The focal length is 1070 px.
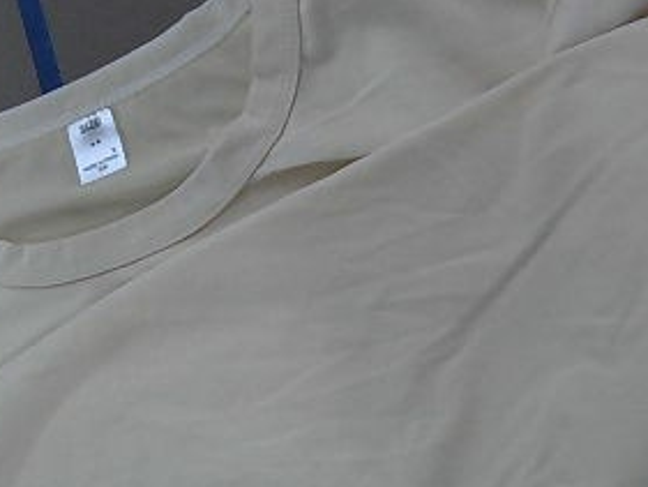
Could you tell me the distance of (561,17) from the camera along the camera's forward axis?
35.0 centimetres

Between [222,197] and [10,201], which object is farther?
[10,201]

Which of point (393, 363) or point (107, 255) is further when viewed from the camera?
point (107, 255)

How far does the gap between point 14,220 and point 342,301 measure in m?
0.144

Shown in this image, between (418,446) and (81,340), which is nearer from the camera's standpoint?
(418,446)

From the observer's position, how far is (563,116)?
0.345 meters

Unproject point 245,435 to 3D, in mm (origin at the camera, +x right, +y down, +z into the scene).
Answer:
(-28, 69, 382)

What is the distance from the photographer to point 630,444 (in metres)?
0.318

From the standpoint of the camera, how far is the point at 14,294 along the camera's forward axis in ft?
1.391

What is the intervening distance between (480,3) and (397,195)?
0.230ft

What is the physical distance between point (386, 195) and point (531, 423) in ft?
0.302

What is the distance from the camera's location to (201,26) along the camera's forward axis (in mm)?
407

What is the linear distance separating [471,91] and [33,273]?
0.185 metres

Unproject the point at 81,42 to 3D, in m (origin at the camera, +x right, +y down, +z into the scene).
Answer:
(-0.096, -0.079, 0.426)

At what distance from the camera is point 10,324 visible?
16.69 inches

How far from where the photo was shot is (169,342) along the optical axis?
39.6 centimetres

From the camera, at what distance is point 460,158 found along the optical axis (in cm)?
36.2

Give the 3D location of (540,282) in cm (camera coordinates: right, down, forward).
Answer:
(7.1, 1.3, 34.9)

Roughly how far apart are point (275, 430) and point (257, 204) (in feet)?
0.271

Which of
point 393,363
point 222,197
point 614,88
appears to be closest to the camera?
point 614,88

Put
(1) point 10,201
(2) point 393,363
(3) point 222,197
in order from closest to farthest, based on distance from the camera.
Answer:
(2) point 393,363 → (3) point 222,197 → (1) point 10,201

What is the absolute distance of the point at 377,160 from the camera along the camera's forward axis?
374 millimetres

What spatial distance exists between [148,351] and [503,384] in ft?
0.439
